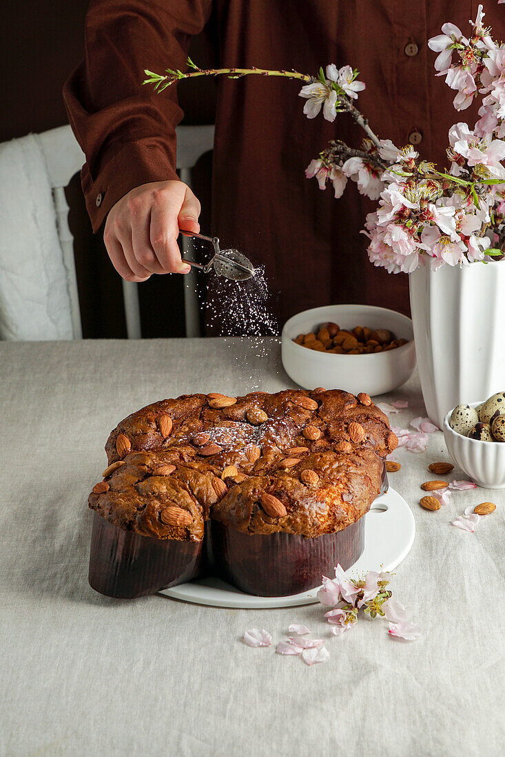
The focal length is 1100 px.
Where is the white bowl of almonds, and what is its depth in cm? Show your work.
Location: (349, 349)
Edges: (281, 346), (415, 350)
Span in pixels = √((415 - 281)² + (350 - 346)²) = 134 px
True span ≈ 15.0 cm
Depth = focal length × true span / span in pixels = 1100 × 15.0 / 134 = 123.1 cm
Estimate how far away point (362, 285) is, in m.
1.487
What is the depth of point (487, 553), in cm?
95.5
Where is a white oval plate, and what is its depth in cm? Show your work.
Location: (376, 557)
Edges: (167, 596), (415, 525)
Span in pixels = √((415 - 167)² + (596 - 525)²) = 258 px
True span ≈ 22.0 cm
Depth = focal length × true span / span in pixels = 1100 × 22.0 / 258 = 93.8 cm
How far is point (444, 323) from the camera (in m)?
1.105
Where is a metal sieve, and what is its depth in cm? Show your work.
Location: (223, 260)
Edges: (179, 230), (253, 275)
Span in pixels = √((253 - 179)² + (275 - 230)²) = 87 px
True span ≈ 8.4 cm
Depth = focal length × true span / span in pixels = 1100 × 8.4 / 87 = 106.2 cm
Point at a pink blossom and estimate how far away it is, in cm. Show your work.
Location: (446, 45)
Edges: (437, 69), (453, 24)
Span in pixels = √((453 - 437)² + (69 - 24)²) = 48 px
True span ≈ 4.5 cm
Depth = focal length × true span / span in pixels = 1100 × 4.5 / 48 = 103.1 cm
